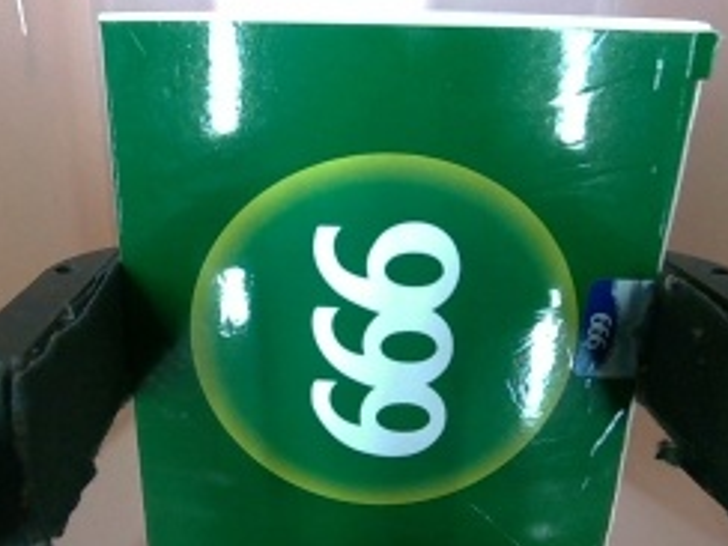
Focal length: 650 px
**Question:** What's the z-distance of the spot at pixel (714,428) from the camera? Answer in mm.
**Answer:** 80 millimeters.

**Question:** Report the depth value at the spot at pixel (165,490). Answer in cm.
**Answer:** 9.7 centimeters.

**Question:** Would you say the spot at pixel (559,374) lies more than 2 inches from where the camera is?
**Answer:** Yes.

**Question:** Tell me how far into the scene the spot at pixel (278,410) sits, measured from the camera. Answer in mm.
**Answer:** 91 millimeters.

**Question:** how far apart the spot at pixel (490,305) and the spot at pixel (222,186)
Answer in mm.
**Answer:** 38 millimeters.

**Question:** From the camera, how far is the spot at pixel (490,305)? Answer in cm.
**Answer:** 8.6 centimeters.

